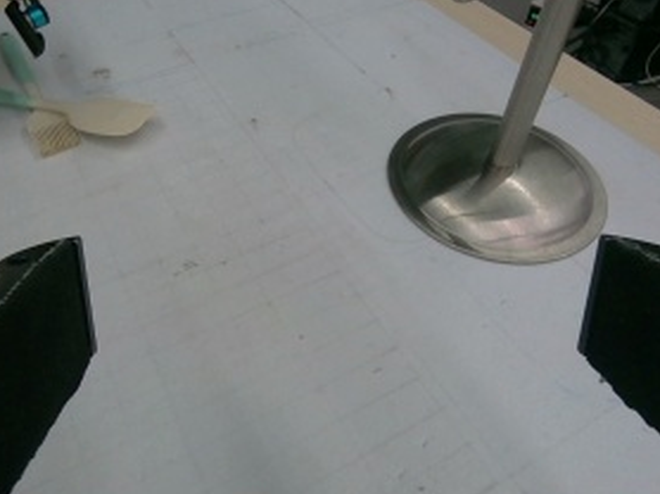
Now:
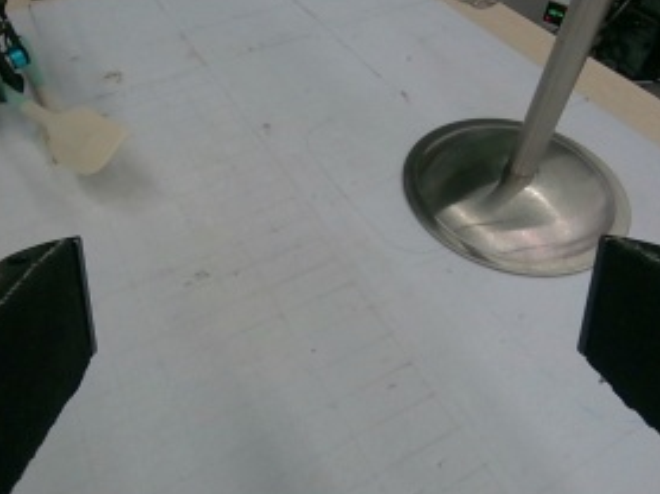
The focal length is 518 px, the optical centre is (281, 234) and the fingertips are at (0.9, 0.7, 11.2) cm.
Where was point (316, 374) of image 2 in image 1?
[304, 359]
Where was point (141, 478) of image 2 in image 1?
[130, 462]
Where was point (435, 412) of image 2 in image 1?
[420, 394]
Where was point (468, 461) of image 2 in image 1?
[452, 441]
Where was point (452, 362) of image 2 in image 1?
[436, 346]
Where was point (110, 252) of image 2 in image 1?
[99, 244]
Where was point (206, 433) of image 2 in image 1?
[195, 418]
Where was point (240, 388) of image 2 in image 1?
[229, 374]
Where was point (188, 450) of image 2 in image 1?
[177, 434]
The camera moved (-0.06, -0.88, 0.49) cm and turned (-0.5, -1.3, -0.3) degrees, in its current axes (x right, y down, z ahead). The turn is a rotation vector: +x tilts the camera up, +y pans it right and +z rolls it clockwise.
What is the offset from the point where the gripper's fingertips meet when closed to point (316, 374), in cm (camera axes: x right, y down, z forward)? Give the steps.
In image 1: (304, 359)
Lens distortion: small
Without the rotation = (304, 359) rotated by (0.5, 1.3, 0.3) degrees = (315, 355)
Parallax in y = 355 - 374 = -19 px
Pixels from centre = 355 - 234 = 121 px
Depth = (focal length * move down - pixels from centre * move ahead) / parallax = (518 * (-0.88) - 121 * 0.49) / (-19) = (-455.84 - 59.29) / (-19) = -515.13 / (-19) = 27.1 cm
Right of the camera = (x - centre x) * depth / focal length = (316 - 281) * 27.1 / 518 = 1.8 cm
Down from the camera = (y - centre y) * depth / focal length = (374 - 234) * 27.1 / 518 = 7.3 cm
From the fingertips = (right, down, depth) - fingertips = (1.8, 7.3, 27.1) - (0.9, 0.7, 11.2) = (0.9, 6.6, 15.9) cm
Between the fingers? no
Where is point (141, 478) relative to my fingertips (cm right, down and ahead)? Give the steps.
In image 1: (130, 462)
Lens distortion: small
Without the rotation = (130, 462) rotated by (0.5, 1.3, 0.3) degrees = (142, 454)
Parallax in y = 454 - 478 = -24 px
Pixels from centre = 454 - 234 = 220 px
Depth = (focal length * move down - pixels from centre * move ahead) / parallax = (518 * (-0.88) - 220 * 0.49) / (-24) = (-455.84 - 107.8) / (-24) = -563.64 / (-24) = 23.5 cm
Right of the camera = (x - centre x) * depth / focal length = (141 - 281) * 23.5 / 518 = -6.4 cm
Down from the camera = (y - centre y) * depth / focal length = (478 - 234) * 23.5 / 518 = 11.1 cm
From the fingertips = (right, down, depth) - fingertips = (-6.4, 11.1, 23.5) - (0.9, 0.7, 11.2) = (-7.3, 10.4, 12.3) cm
Between the fingers? no
